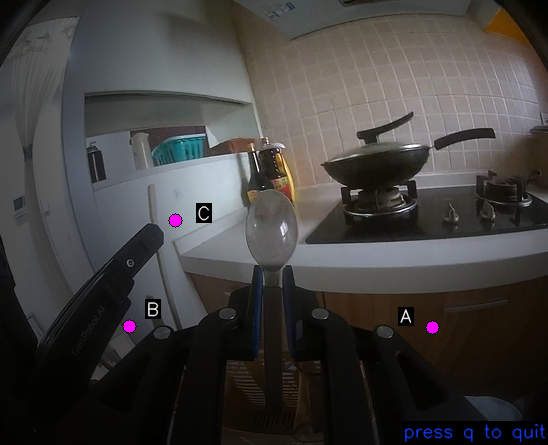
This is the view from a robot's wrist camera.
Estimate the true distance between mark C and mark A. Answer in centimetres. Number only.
65.7
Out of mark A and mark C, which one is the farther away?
mark C
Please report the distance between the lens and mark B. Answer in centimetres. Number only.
38.3
